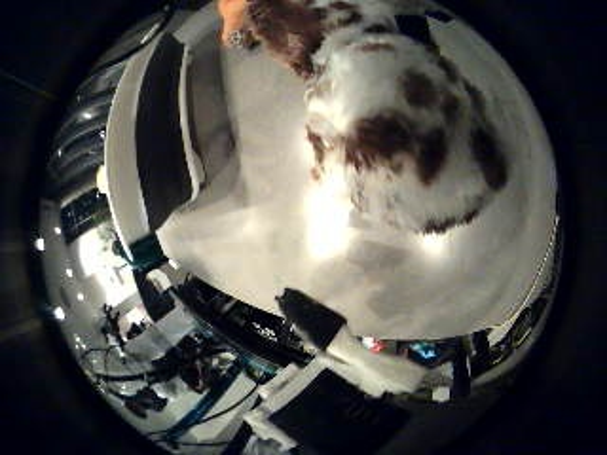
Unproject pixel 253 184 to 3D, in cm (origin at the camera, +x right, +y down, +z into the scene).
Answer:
(-4.9, -4.1, 14.0)

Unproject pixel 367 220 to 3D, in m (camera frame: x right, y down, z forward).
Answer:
(0.053, -0.003, 0.108)

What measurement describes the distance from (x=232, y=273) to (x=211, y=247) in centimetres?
5.8

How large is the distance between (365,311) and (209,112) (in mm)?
308

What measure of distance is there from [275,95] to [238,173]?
0.087 m

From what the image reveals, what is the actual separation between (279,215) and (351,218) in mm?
68

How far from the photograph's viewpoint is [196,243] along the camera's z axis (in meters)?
0.243

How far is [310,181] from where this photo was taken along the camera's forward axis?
11.6 cm

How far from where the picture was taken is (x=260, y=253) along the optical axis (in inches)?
6.69

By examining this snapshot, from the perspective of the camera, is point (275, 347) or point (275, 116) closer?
point (275, 116)

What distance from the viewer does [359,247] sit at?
0.118 meters

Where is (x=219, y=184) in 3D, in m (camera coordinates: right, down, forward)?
(-0.103, -0.050, 0.161)

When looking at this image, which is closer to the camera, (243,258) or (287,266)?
(287,266)

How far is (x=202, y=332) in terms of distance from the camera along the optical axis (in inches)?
14.35

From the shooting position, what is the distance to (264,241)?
0.526 feet

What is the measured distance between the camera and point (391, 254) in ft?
0.356

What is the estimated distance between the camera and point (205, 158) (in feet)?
0.509

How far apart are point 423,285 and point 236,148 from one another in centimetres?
23.6

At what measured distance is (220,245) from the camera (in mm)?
203

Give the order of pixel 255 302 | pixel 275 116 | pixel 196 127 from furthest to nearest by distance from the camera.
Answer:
pixel 255 302 > pixel 196 127 > pixel 275 116

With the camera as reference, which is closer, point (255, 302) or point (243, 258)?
point (243, 258)

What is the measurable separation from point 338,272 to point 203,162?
0.215m

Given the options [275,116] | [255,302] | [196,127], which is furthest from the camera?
[255,302]
